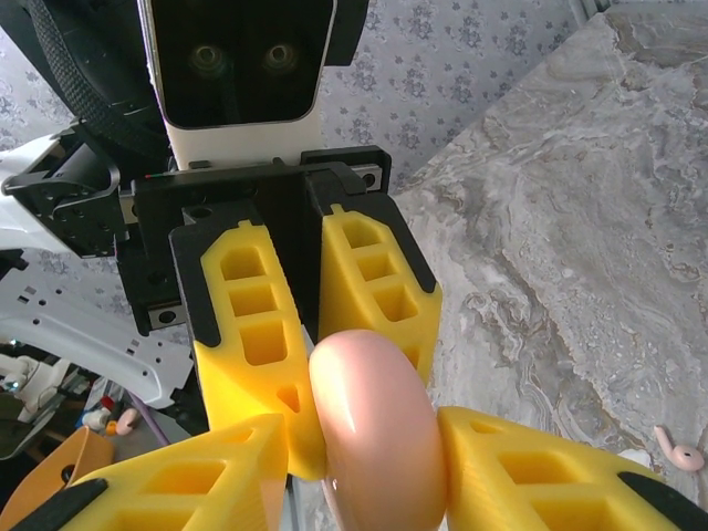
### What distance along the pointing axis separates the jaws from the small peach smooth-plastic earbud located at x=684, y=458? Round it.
5 in forward.

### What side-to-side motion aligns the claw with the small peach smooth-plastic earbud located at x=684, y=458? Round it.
Should be 8 in to the right.

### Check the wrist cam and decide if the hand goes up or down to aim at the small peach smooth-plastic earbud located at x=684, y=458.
Move down in the image.

